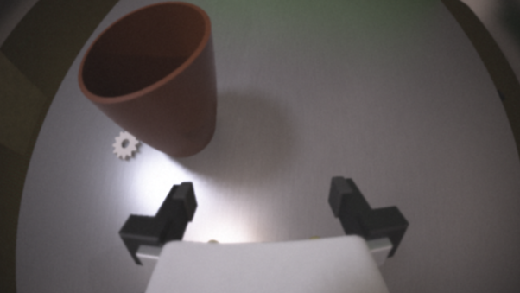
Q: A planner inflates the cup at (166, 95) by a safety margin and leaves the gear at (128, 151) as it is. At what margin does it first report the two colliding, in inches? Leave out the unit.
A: 0.6
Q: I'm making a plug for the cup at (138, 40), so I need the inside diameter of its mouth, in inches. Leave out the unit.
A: 3.5
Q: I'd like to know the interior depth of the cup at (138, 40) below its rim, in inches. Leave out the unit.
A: 4.6
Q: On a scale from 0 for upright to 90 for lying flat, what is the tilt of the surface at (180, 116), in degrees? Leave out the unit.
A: 3
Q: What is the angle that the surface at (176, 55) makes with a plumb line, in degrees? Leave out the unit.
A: 5
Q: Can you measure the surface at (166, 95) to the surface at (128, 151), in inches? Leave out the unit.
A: 5.4
